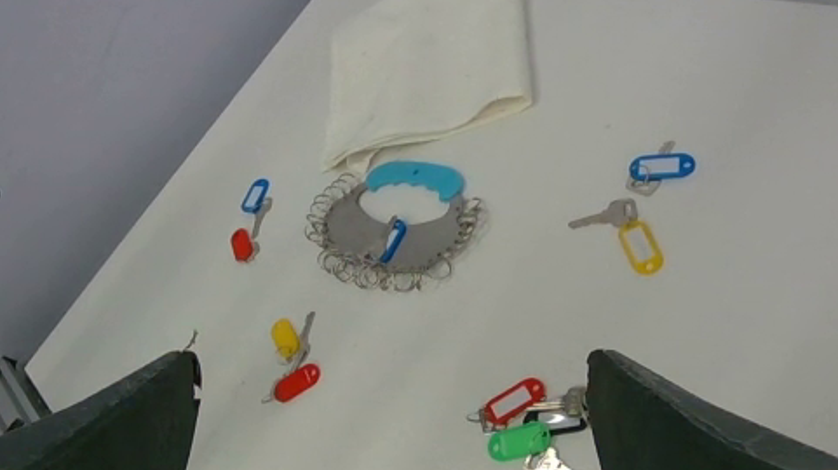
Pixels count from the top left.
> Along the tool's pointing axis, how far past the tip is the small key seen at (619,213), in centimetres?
About 30.1 centimeters.
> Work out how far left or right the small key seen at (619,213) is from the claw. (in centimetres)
Right: 17.6 centimeters.
